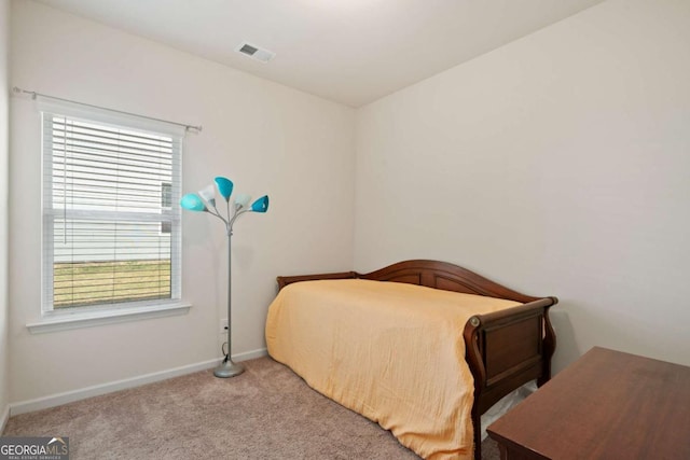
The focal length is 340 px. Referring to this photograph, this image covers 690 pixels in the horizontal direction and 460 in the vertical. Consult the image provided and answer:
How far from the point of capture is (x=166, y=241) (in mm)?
2619

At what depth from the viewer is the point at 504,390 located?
71.0 inches

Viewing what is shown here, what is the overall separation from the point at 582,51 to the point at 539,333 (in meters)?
1.77

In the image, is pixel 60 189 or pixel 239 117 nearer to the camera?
pixel 60 189

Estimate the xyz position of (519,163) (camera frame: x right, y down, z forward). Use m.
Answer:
(1.23, -0.47, 2.42)

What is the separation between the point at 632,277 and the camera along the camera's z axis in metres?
1.92

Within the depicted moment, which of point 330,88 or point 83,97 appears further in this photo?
point 330,88

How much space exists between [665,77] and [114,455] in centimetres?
346

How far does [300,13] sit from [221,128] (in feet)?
3.74

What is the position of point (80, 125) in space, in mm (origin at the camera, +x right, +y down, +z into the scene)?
(-1763, -697, 2277)

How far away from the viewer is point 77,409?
2.12m

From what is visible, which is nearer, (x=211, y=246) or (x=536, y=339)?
(x=536, y=339)

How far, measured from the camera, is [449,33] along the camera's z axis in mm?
2371

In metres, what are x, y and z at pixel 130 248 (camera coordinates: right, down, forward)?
(-1.54, 0.13, 2.46)

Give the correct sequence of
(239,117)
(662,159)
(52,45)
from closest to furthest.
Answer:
(662,159) < (52,45) < (239,117)

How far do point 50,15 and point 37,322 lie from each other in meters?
1.93

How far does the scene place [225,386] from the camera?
2.48 metres

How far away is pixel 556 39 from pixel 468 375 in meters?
2.18

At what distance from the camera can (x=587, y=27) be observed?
210 centimetres

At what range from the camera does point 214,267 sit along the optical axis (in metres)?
2.82

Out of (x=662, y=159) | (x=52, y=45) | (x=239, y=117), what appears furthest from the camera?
(x=239, y=117)

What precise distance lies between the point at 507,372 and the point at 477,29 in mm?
2174

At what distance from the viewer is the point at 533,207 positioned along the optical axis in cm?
234
